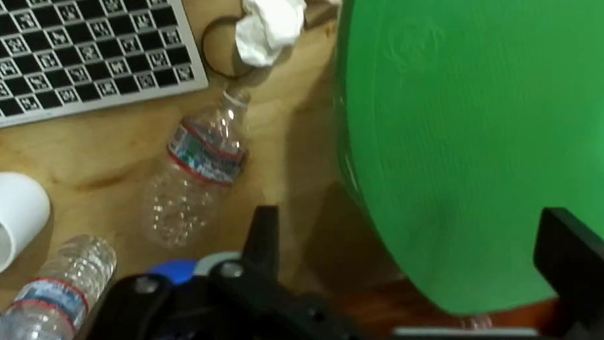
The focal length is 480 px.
Q: I'd like the distance from the camera to the spot at pixel (267, 7). Measure in inches. Format: JSON
A: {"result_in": 17.8}
Q: Tell me how far into the scene the spot at pixel (208, 186) sits, measured from the camera. Measure in inches. Format: JSON
A: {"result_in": 20.2}
Q: does the spot at pixel (462, 71) exceed 6 inches in distance from the camera
Format: JSON
A: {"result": true}
Q: The spot at pixel (52, 65) is how far from the camera (inches)? Format: JSON
A: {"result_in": 18.6}
Q: The spot at pixel (555, 121): less than 30 inches from camera? Format: JSON
A: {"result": true}
Q: From where this photo was taken, how far away is the spot at pixel (468, 139) (inches)? Format: JSON
A: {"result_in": 11.7}
Q: From this vantage point, how far off is the spot at pixel (487, 290) (inches)? Format: JSON
A: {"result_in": 13.9}
Q: What's the 3D distance the spot at pixel (468, 139) to the spot at pixel (208, 186) (inches)? Format: JSON
A: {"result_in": 11.8}
